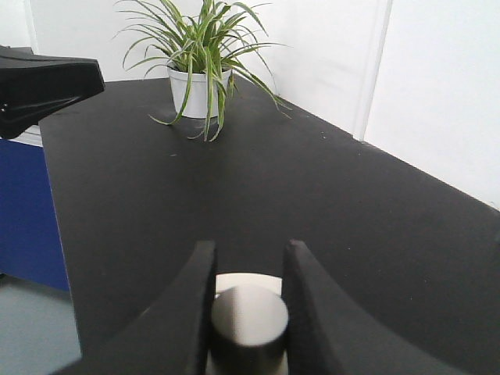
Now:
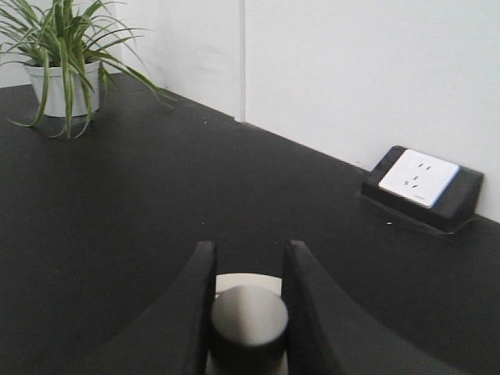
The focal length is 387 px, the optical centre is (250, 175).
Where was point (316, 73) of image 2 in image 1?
[458, 108]
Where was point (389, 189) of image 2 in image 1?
out of view
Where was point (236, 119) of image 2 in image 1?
[354, 137]
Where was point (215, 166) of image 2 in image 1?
[343, 186]
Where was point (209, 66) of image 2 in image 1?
[333, 81]
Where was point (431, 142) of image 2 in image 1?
out of view
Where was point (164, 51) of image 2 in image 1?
[284, 59]
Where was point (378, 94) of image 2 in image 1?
out of view
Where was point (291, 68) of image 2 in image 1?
[429, 98]
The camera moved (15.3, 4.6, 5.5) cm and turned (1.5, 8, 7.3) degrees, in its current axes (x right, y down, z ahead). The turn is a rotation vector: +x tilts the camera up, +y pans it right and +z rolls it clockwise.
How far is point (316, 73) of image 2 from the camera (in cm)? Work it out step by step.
Match in image 1: (458, 108)
Lens distortion: small
With the camera's turn undone = (458, 108) rotated by (-1.5, -8, -7.3) degrees = (383, 101)
Shift in x = 383 - 316 = 67 px
Pixels from centre = 383 - 250 = 133 px
Depth = (focal length · move right - pixels from centre · move ahead) / shift = (387 · 15.3 - 133 · 5.5) / 67 = (5921.1 - 731.5) / 67 = 5189.6 / 67 = 77.5 cm
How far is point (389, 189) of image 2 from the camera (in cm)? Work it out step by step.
Match in image 1: out of view, so can't triangulate
Estimated depth ≈ 62.3 cm
